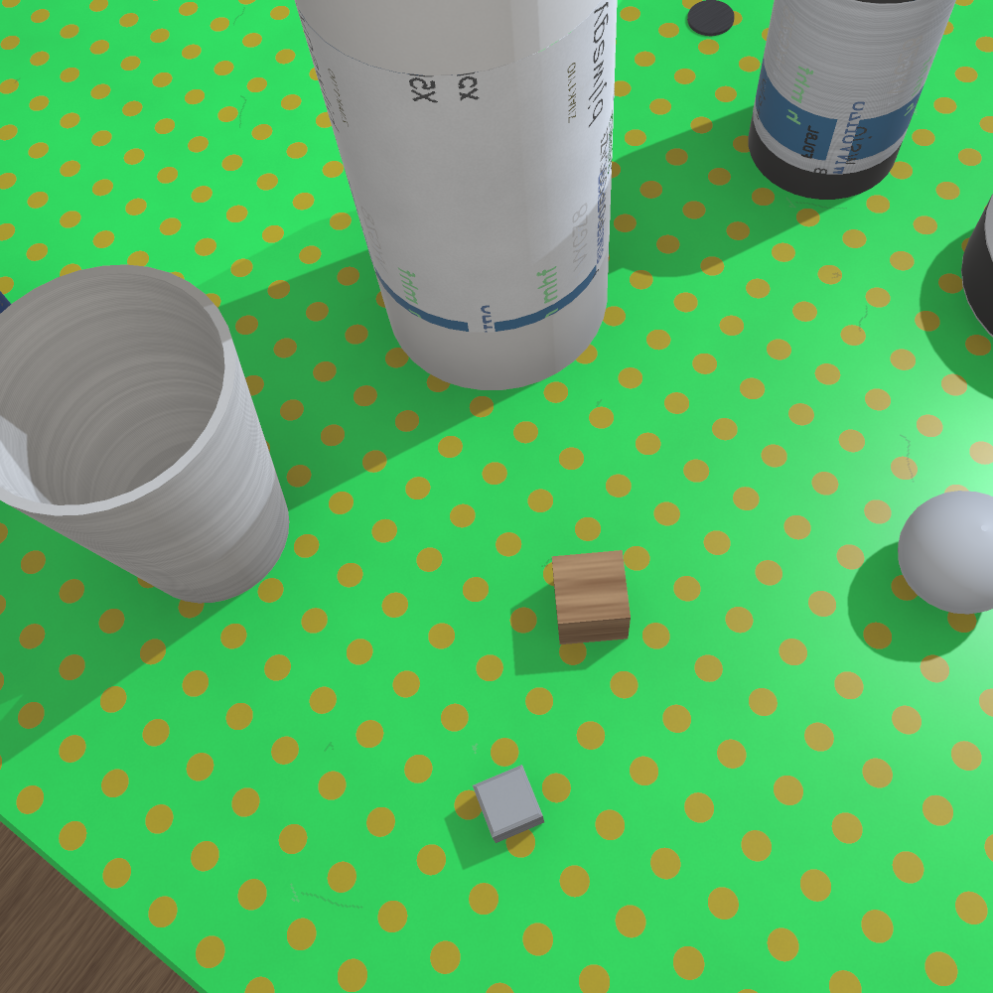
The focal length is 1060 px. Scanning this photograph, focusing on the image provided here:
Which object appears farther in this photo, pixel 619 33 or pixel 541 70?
pixel 619 33

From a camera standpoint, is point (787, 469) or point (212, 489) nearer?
point (212, 489)

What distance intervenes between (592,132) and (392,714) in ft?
0.641

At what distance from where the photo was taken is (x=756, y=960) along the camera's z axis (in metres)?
0.316

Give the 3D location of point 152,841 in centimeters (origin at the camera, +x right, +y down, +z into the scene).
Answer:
(-11.2, 11.2, 34.4)

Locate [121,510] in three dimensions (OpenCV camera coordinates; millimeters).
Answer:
(-99, 4, 280)

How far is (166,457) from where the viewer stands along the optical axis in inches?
15.11

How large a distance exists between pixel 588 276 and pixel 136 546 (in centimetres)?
17.5

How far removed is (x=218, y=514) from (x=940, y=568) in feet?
0.728

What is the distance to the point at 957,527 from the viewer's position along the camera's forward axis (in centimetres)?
32.7

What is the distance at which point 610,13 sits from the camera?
282 mm

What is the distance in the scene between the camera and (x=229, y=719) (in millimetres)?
359

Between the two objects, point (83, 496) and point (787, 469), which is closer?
point (83, 496)

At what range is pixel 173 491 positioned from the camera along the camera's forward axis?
285 millimetres

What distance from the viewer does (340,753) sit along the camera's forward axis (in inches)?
13.82

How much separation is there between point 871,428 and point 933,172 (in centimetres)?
12.4

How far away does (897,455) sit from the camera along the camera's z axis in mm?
381
